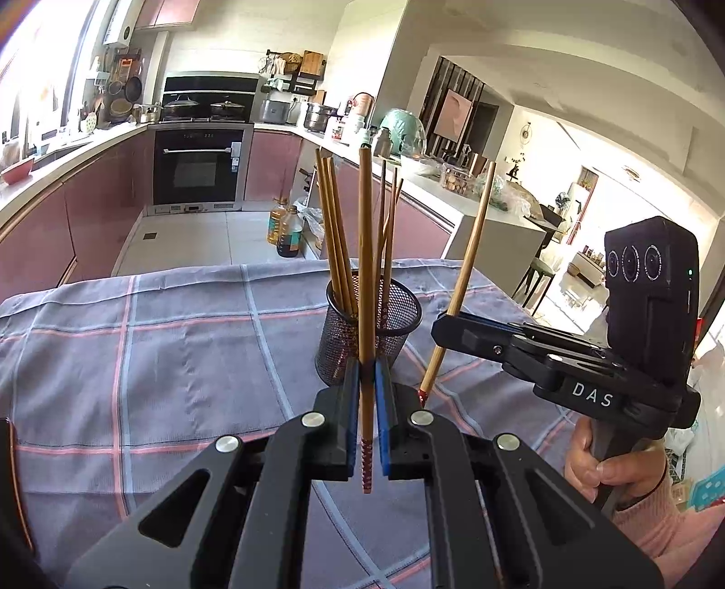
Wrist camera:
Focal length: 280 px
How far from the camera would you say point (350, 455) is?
About 6.9 centimeters from the camera.
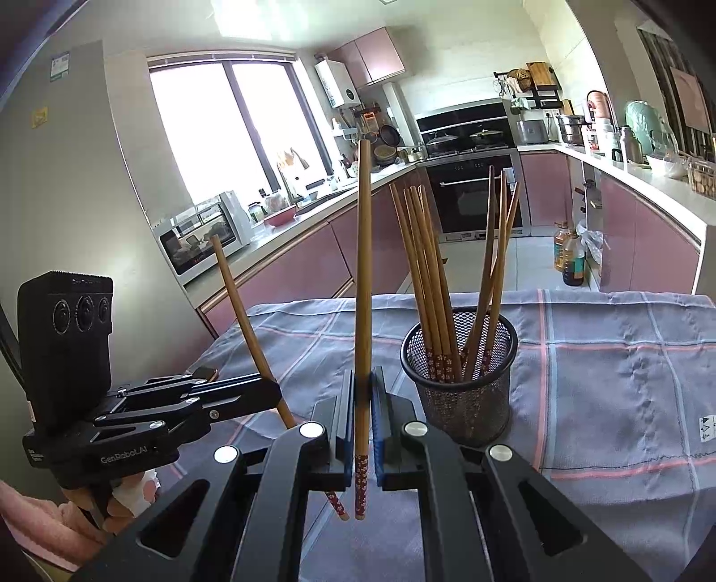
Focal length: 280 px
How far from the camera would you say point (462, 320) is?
About 22.4 centimeters from the camera.
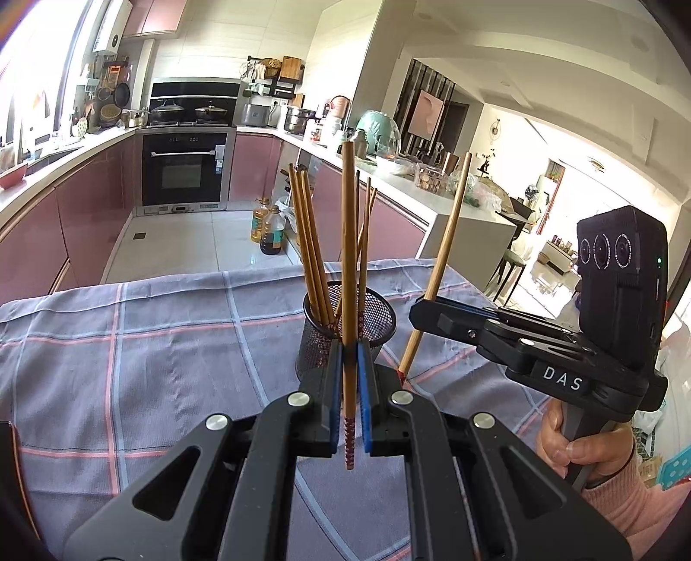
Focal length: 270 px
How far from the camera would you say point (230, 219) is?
About 208.5 centimeters from the camera.
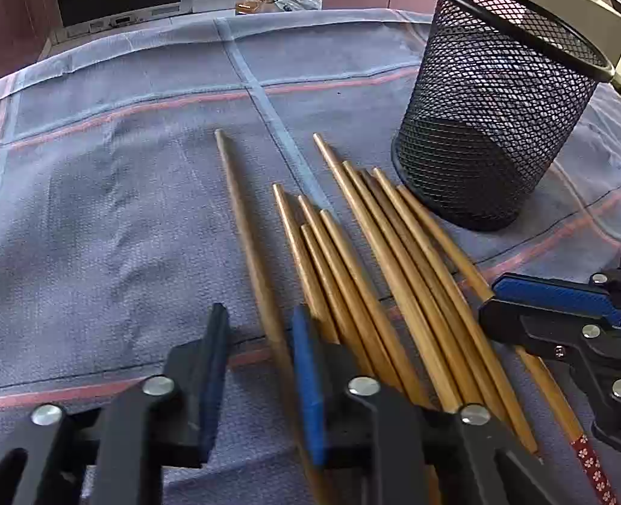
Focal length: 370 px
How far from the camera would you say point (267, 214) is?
About 15.5 centimeters from the camera.
